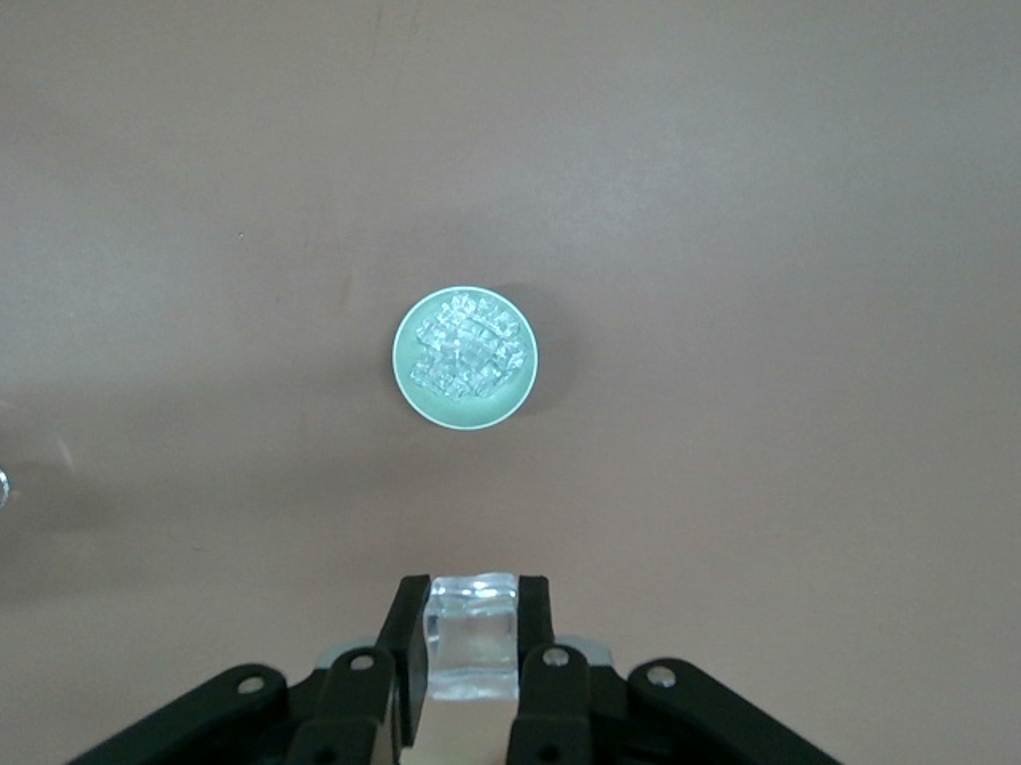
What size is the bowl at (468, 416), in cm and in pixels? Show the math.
Real size: about 13.8 cm
Opposite edges: (391, 358), (538, 358)
Apparent size = 538 - 391 = 147 px
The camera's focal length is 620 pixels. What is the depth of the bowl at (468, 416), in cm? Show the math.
Depth = focal length * real size / apparent size = 620 * 13.8 / 147 = 58.2 cm
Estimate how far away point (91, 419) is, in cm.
64.7
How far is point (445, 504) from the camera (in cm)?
65.2
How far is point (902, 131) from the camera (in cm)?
56.5
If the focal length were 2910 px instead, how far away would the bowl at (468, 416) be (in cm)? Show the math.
Depth = focal length * real size / apparent size = 2910 * 13.8 / 147 = 273.2 cm
